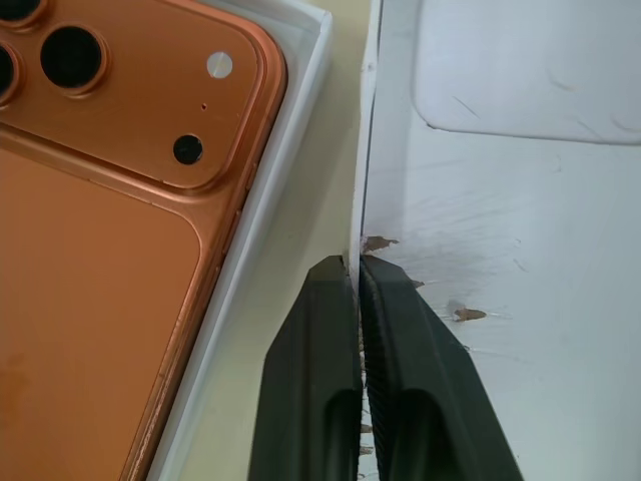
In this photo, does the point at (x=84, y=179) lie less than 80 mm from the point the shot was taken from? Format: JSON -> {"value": false}
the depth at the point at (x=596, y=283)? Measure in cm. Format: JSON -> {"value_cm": 10.7}
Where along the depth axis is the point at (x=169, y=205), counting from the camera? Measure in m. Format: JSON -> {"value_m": 0.099}
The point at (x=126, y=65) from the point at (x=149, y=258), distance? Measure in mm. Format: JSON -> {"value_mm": 49}
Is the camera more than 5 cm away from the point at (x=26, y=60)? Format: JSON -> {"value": true}
